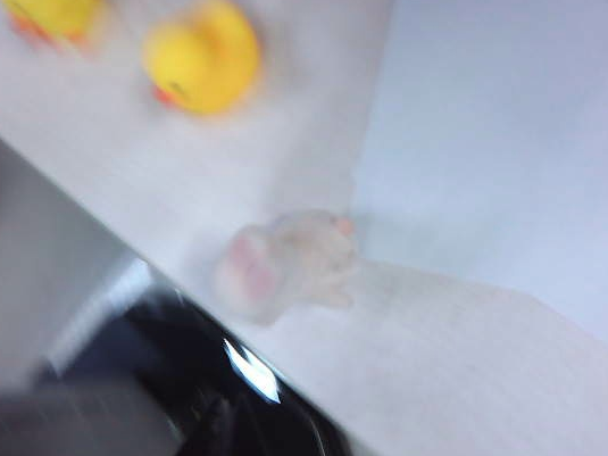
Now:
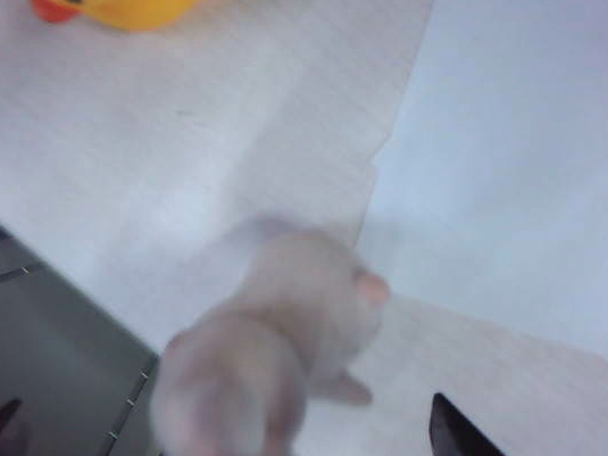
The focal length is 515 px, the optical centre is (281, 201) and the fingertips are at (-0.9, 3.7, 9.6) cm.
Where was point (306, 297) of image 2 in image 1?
[302, 229]
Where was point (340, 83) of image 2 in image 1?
[327, 134]
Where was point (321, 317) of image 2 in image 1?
[311, 238]
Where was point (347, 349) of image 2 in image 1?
[331, 264]
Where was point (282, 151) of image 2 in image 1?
[293, 176]
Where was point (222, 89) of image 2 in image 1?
[258, 145]
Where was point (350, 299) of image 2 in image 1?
[330, 231]
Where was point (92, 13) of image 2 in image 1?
[183, 99]
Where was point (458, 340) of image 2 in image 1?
[421, 287]
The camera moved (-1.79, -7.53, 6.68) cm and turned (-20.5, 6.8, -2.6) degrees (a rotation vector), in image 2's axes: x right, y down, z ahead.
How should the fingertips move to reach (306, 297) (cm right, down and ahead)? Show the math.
In image 1: (302, 229)
Lens distortion: small
With the camera's turn undone = (302, 229) rotated by (20.5, -6.8, 2.6) degrees = (243, 39)
Shift in y = 39 - 297 = -258 px
Pixels from centre = 39 - 201 = -162 px
Depth = (focal length · move down - pixels from centre · move ahead) / shift = (515 · (-7.53) - (-162) · 6.68) / (-258) = (-3877.95 - (-1082.16)) / (-258) = -2795.79 / (-258) = 10.8 cm
Right of the camera = (x - centre x) · depth / focal length = (306 - 281) · 10.8 / 515 = 0.5 cm
Down from the camera = (y - centre y) · depth / focal length = (297 - 201) · 10.8 / 515 = 2.0 cm
Offset = (right, down, depth) - fingertips = (0.5, 2.0, 10.8) - (-0.9, 3.7, 9.6) = (1.4, -1.7, 1.2) cm
Between the fingers? no
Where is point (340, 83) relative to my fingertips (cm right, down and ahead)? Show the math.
In image 1: (327, 134)
Lens distortion: small
With the camera's turn undone = (327, 134) rotated by (20.5, -6.8, 2.6) degrees = (275, -70)
Shift in y = -70 - 83 = -153 px
Pixels from centre = -70 - 201 = -271 px
Depth = (focal length · move down - pixels from centre · move ahead) / shift = (515 · (-7.53) - (-271) · 6.68) / (-153) = (-3877.95 - (-1810.28)) / (-153) = -2067.67 / (-153) = 13.5 cm
Right of the camera = (x - centre x) · depth / focal length = (340 - 281) · 13.5 / 515 = 1.5 cm
Down from the camera = (y - centre y) · depth / focal length = (83 - 201) · 13.5 / 515 = -3.1 cm
Offset = (right, down, depth) - fingertips = (1.5, -3.1, 13.5) - (-0.9, 3.7, 9.6) = (2.4, -6.8, 3.9) cm
Between the fingers? no
